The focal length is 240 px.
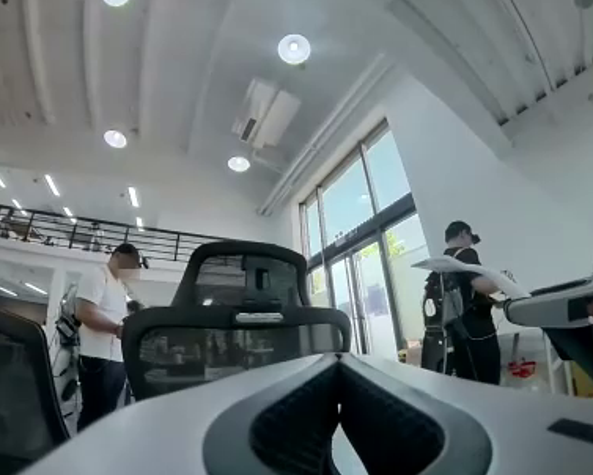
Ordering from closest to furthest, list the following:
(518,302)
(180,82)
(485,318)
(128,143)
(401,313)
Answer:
(518,302)
(485,318)
(401,313)
(180,82)
(128,143)

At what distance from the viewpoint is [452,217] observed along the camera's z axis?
7.719 ft

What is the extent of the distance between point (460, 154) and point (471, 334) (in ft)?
7.013

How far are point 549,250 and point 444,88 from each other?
1.681 metres

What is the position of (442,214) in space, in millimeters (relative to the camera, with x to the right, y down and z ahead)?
(1719, -278, 2472)

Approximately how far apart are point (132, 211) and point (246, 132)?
3.326 m

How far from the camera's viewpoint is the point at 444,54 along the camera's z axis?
1211 millimetres

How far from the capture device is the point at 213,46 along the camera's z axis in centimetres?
365.7

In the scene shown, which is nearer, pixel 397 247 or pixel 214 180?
pixel 397 247

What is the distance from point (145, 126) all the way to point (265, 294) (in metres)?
6.498

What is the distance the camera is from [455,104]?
144.0 cm

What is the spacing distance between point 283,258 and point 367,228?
365.4 centimetres

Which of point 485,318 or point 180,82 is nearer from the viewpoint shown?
point 485,318

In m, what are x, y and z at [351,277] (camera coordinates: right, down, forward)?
(1.015, 0.755, 4.298)

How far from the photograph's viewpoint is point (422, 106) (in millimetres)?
2845

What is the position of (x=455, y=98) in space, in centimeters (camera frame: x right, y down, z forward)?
(116.1, -107.3, 139.3)

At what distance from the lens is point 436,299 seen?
1.408 m

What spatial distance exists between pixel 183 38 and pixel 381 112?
3.886 m

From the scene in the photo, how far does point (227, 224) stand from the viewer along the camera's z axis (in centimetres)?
629.7

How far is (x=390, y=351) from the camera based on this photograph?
3244mm

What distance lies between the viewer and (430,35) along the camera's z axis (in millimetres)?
1125

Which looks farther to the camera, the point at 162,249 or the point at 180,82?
the point at 162,249

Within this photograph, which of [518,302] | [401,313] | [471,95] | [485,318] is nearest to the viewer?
[518,302]
